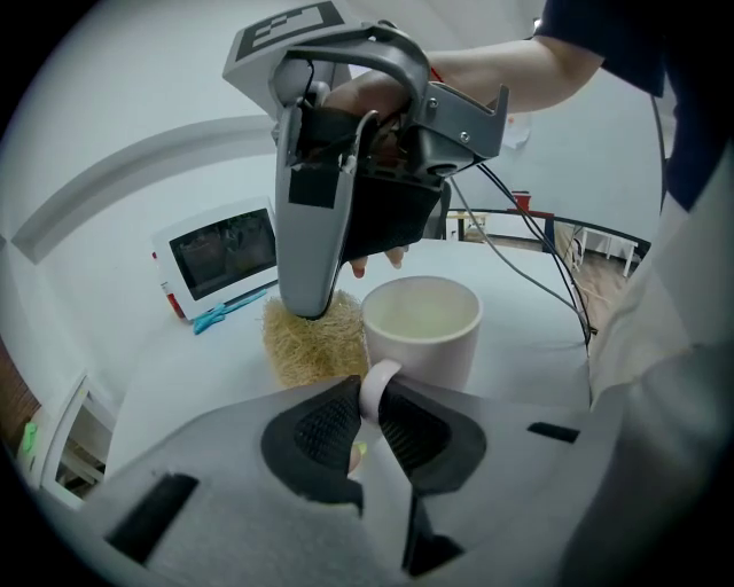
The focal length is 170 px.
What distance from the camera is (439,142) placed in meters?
0.081

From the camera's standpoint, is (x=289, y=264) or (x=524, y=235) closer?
(x=289, y=264)

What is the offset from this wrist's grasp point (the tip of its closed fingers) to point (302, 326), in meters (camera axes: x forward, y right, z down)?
(0.001, -0.052, -0.030)

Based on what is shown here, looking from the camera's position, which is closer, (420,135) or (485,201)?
(420,135)

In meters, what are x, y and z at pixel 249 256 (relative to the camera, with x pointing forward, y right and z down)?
(0.410, -0.318, -0.097)

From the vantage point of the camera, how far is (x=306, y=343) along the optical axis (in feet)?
0.372

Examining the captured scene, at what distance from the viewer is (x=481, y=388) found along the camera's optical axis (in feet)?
0.435

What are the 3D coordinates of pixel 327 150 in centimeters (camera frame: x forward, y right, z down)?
(6.9, -1.9, -6.9)

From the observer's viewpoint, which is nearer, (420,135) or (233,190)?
(420,135)

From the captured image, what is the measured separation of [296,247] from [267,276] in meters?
0.446

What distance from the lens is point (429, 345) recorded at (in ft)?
0.278

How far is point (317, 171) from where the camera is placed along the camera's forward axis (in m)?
0.070

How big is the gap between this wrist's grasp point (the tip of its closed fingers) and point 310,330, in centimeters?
5.4

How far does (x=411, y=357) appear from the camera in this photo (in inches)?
3.43

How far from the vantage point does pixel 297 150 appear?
0.067m

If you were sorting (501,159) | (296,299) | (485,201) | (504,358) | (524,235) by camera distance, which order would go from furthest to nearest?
(524,235) → (485,201) → (501,159) → (504,358) → (296,299)

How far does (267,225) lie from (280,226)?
0.434 m

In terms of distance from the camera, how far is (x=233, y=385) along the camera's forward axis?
0.571 feet

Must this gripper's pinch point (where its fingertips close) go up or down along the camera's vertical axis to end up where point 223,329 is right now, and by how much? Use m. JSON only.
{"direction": "down", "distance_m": 0.028}

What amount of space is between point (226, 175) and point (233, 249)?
0.595 metres

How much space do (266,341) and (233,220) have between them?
1.388ft

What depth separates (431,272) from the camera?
379 millimetres

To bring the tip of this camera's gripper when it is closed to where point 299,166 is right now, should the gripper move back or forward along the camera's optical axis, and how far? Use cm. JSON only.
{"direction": "back", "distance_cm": 4.1}

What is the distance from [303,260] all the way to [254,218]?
1.439 ft

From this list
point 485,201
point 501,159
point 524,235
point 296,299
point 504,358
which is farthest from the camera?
point 524,235

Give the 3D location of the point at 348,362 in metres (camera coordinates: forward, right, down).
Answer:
(0.120, -0.014, 0.052)

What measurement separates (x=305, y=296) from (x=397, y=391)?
7.1 cm
